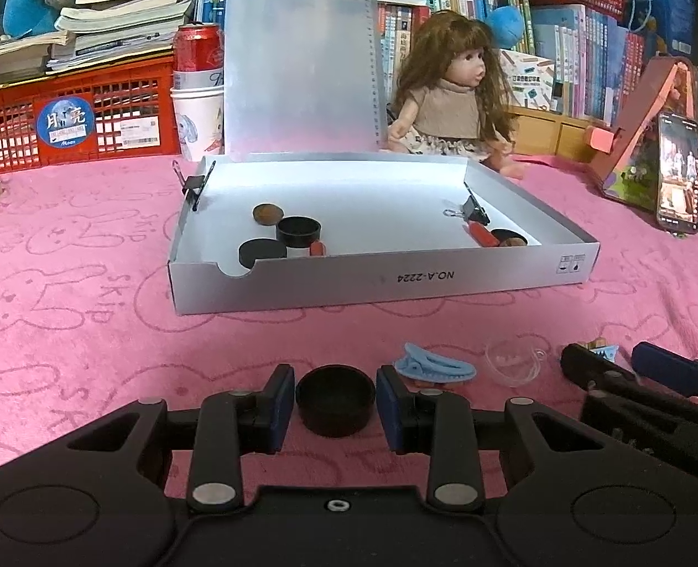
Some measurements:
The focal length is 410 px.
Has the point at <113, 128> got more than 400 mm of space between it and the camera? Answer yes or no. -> yes
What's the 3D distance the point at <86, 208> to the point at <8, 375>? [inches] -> My estimate is 9.6 in.
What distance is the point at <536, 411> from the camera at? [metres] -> 0.088 m, roughly.
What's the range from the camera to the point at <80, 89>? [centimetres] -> Depth: 45.7 cm.
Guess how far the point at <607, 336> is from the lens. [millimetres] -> 238 mm.
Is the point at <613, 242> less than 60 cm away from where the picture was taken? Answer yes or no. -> yes
